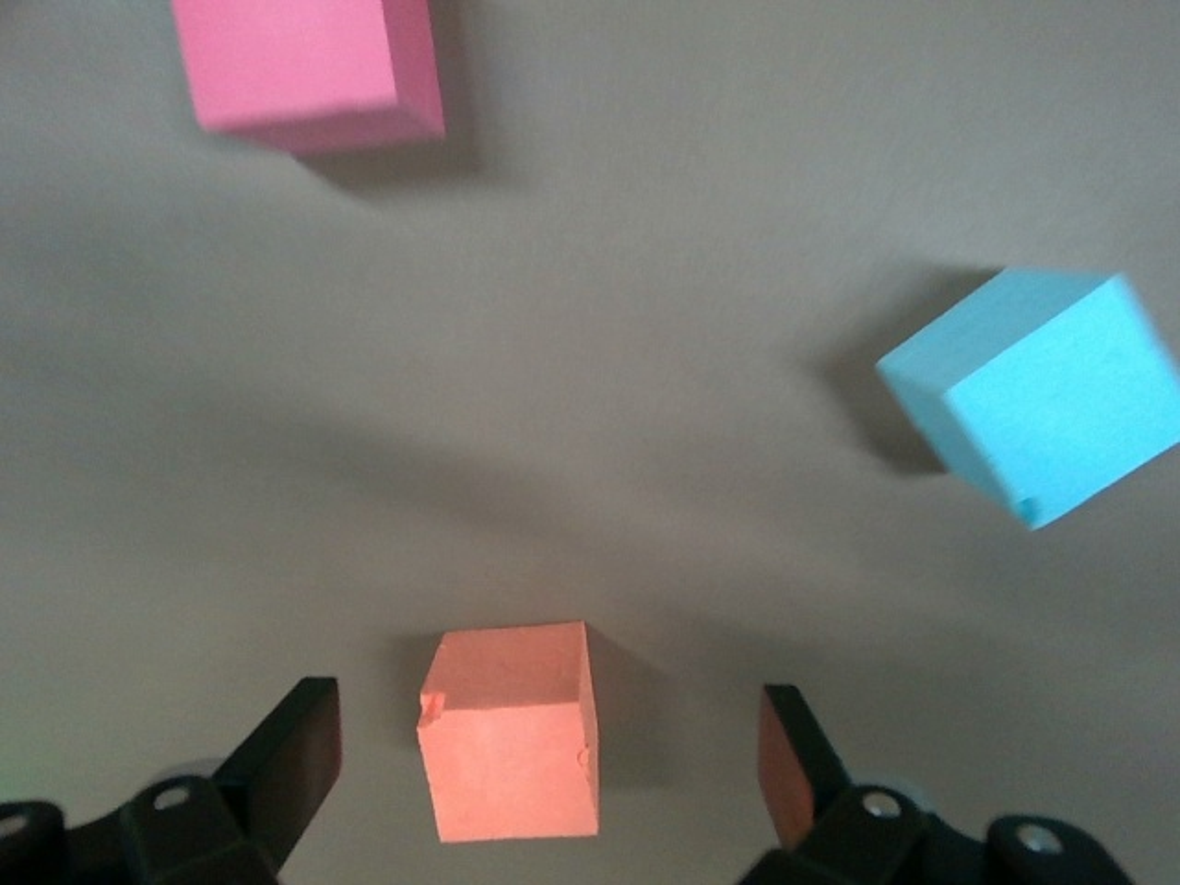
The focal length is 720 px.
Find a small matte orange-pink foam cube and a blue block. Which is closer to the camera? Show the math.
Small matte orange-pink foam cube: at (509, 723), depth ≈ 26.0 cm
Blue block: at (1042, 386), depth ≈ 21.2 cm
Compare the depths: 21.2 < 26.0
Answer: blue block
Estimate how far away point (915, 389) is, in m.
0.244
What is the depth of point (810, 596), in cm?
30.6
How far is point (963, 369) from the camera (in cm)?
21.8
